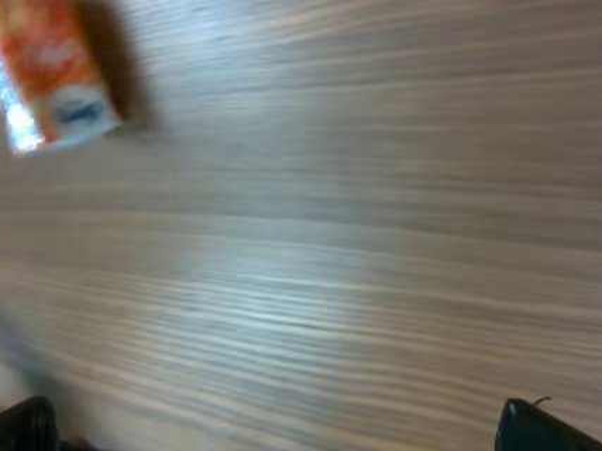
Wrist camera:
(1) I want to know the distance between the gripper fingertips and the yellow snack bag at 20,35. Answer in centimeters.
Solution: 22.2 cm.
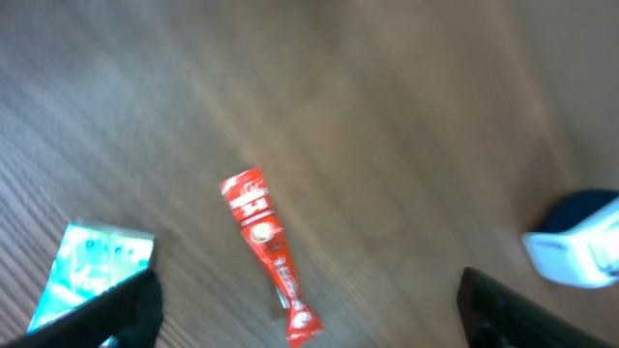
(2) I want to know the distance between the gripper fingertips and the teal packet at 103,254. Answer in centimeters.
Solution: 17.3 cm.
